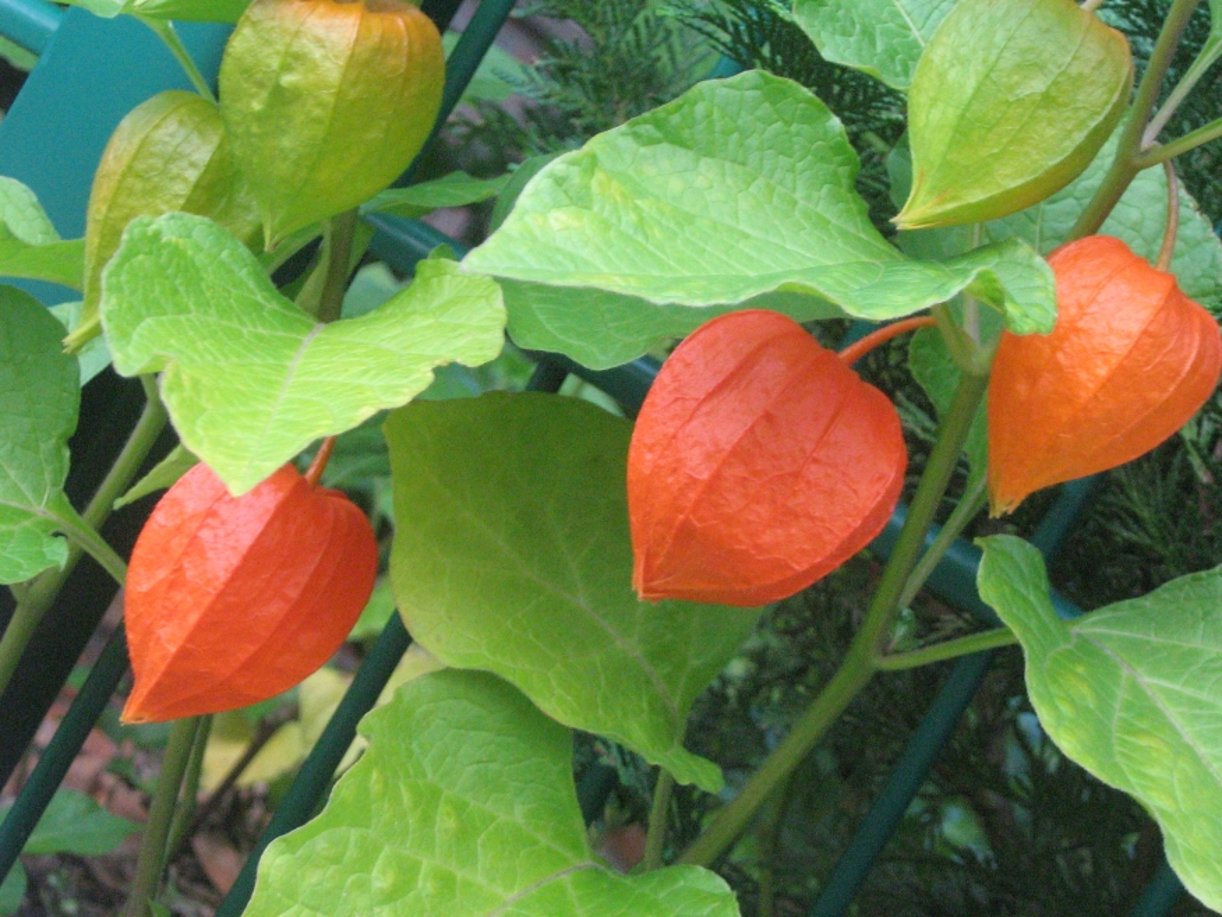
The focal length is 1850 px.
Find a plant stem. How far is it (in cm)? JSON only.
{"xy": [864, 637], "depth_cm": 36.6}
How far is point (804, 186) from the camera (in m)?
0.310
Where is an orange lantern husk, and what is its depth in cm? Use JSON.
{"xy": [756, 464], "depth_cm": 30.0}
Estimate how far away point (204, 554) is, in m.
0.328
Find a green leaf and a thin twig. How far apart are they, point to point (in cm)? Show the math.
Green leaf: pixel (727, 214), depth ≈ 29.3 cm
Thin twig: pixel (1169, 218), depth ≈ 32.5 cm
Offset across the image ≈ 8.0 cm
Depth offset = 32.5 − 29.3 = 3.2 cm
Total distance = √(offset across the image² + depth offset²) = √(8.0² + 3.2²) = 8.6 cm
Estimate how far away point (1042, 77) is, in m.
0.290
